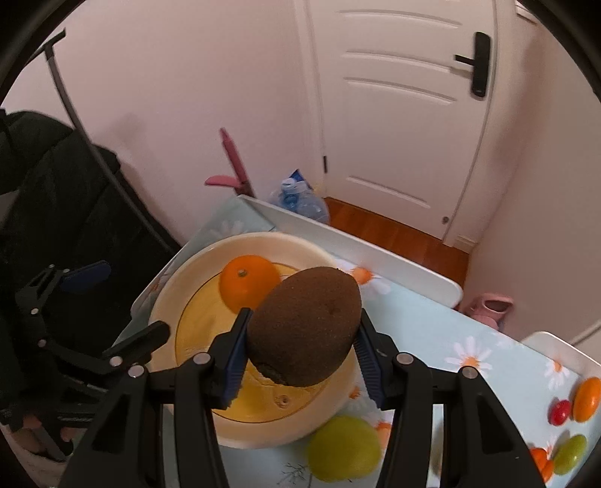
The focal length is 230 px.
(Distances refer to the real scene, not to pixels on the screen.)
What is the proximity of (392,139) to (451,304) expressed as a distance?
0.95 m

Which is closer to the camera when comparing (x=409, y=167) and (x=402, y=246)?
(x=409, y=167)

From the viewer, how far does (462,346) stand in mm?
166

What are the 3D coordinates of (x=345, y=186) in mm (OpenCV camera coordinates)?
(255, -405, 1287)

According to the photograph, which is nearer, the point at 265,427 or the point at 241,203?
the point at 265,427

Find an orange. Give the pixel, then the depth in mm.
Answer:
(248,283), 184 mm

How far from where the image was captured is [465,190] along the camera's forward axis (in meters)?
0.83

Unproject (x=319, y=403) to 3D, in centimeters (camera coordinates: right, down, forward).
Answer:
(1.3, 10.7, 14.2)

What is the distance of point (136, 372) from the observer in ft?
0.19

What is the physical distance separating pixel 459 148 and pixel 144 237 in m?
1.12

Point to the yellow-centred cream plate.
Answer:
(165,312)

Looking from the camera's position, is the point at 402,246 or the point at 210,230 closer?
the point at 210,230

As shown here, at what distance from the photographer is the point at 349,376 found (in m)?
0.14

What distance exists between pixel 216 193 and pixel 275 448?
802 mm

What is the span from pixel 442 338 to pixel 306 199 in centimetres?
73.3

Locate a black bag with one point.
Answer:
(56, 195)

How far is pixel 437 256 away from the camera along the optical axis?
1.08 m

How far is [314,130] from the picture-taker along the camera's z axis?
1.07 metres

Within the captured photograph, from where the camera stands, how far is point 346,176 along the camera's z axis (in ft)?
4.01

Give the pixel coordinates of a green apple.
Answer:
(344,452)

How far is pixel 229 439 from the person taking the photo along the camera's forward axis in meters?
0.12

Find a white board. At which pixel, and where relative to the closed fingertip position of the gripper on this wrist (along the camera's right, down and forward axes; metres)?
(357,248), offset (0.052, -0.044, 0.085)

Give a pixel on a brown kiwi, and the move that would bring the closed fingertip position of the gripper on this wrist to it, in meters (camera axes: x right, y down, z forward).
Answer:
(304, 330), offset (0.000, -0.007, -0.043)
